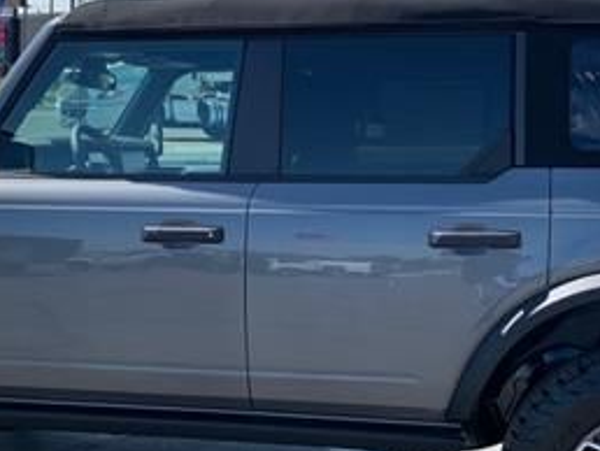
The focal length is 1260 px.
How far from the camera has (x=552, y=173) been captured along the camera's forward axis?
160 inches

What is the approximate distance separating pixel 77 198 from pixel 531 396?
1.68 meters

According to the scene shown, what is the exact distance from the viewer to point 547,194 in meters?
4.02

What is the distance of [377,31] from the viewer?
431 centimetres

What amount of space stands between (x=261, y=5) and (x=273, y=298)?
3.38 feet

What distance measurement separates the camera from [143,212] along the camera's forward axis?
4304mm

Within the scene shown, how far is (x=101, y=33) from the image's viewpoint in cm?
456

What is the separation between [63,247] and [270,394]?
88 cm

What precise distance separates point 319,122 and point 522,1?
2.53 feet

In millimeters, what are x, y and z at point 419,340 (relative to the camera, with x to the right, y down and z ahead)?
(388, 374, 4088)

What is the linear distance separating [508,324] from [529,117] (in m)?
0.67

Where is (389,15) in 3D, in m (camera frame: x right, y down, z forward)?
(0.30, -0.70, 4.28)

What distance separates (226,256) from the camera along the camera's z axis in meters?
4.20

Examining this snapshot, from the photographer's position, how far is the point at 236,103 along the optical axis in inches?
172

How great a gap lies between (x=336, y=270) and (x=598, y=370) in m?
0.89

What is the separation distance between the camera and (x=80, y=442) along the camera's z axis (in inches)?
235

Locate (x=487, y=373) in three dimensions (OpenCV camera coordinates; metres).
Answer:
(0.60, 0.47, 4.03)

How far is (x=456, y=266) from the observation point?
403 centimetres
